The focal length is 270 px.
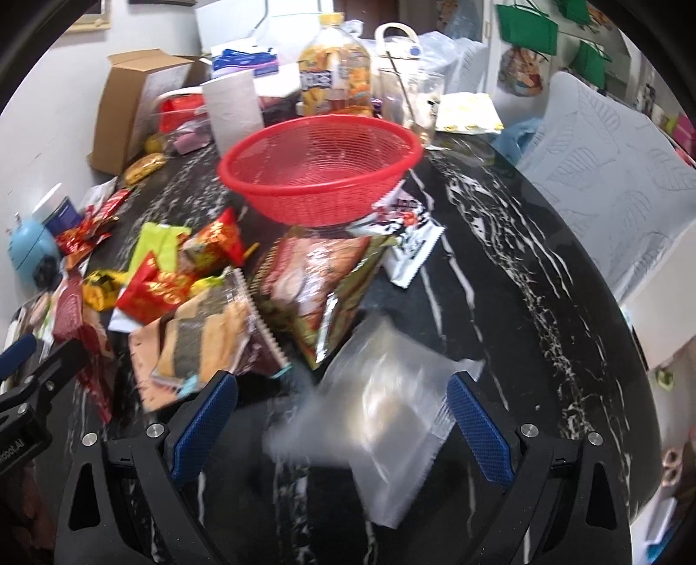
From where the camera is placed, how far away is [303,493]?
0.358 ft

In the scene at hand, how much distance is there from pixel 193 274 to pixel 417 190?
222mm

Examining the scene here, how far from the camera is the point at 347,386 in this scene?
0.144 metres

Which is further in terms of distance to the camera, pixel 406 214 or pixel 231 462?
pixel 406 214

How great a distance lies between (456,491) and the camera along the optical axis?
10.3 centimetres

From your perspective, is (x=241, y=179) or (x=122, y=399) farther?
(x=241, y=179)

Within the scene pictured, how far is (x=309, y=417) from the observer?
13.4cm

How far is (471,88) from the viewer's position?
1.363 ft

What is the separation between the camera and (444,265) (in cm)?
19.1

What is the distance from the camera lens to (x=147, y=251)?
0.629 feet

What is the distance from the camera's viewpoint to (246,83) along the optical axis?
24.8cm

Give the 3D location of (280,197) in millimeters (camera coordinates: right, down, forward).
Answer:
(-42, -68, 172)

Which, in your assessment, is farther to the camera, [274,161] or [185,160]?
[185,160]

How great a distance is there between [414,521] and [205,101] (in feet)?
1.546

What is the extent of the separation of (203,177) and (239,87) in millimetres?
135

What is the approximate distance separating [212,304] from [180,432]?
0.086 m

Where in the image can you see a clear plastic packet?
(392, 422)

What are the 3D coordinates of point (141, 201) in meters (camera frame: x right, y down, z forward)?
(-0.301, -0.142, 0.299)

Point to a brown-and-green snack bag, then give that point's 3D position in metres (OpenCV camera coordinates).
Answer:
(322,287), at (-0.009, -0.004, 0.119)
